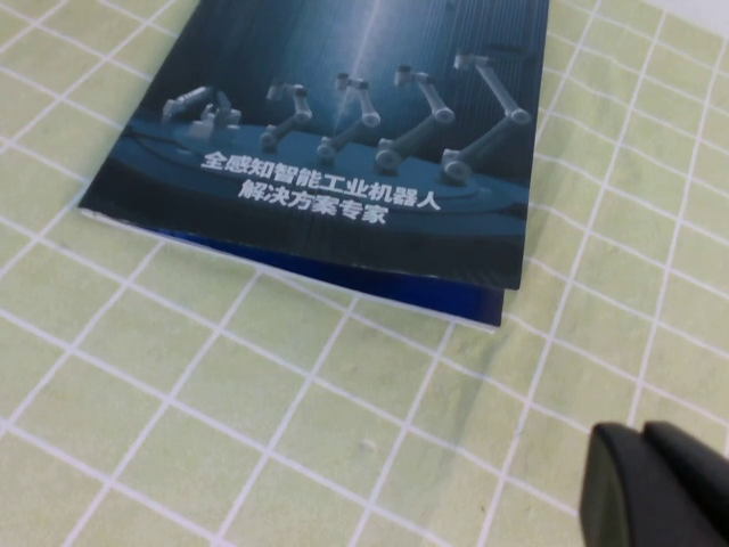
> How far off is the spot at (482, 187) from whoever took this picture?
A) 23.8 centimetres
B) 38.1 centimetres
B)
> How much distance separates the camera from the spot at (49, 78)?
A) 38.0 centimetres
B) 26.1 centimetres
A)
> Say which is more distant from the camera: the spot at (566, 144) or the spot at (463, 529).
A) the spot at (566, 144)
B) the spot at (463, 529)
A)
